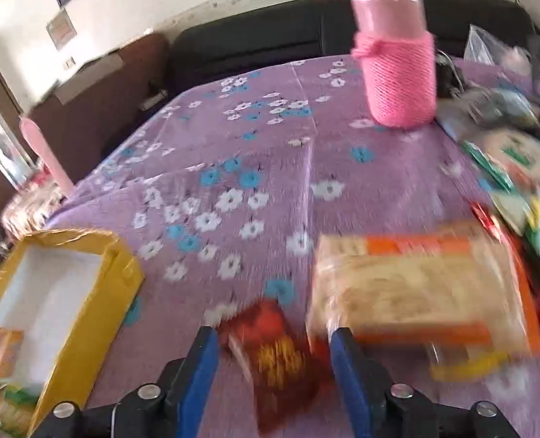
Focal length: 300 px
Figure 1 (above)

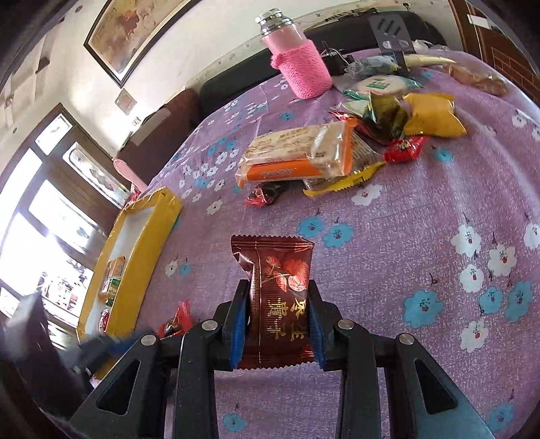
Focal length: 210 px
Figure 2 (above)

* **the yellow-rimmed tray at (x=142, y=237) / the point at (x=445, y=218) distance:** 12.8 inches
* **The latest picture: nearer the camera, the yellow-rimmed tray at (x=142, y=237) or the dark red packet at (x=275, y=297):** the dark red packet
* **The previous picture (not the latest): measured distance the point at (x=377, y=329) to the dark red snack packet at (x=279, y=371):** 2.0 inches
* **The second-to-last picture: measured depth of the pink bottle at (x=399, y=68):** 9.5 inches
